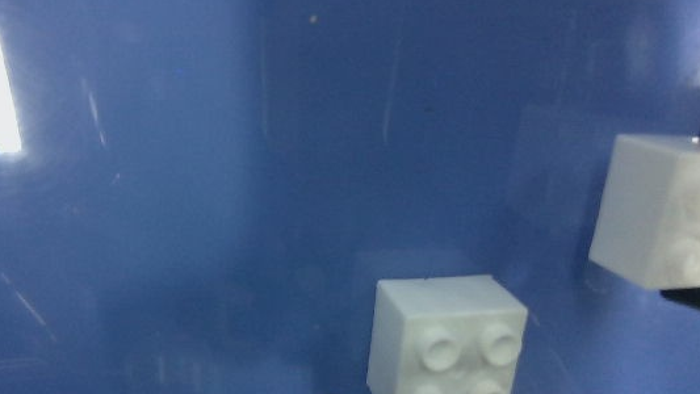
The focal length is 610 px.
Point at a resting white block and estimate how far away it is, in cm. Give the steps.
Position in the image: (650, 234)
Edges: (648, 135), (648, 288)
Size in the image = 288 - 135 = 153 px
Physical size ≈ 3.5 cm
Depth = focal length * physical size / size in the image = 610 * 3.5 / 153 = 14.0 cm
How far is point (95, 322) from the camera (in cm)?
14.7
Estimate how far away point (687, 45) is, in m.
0.154
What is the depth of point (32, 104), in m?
0.127
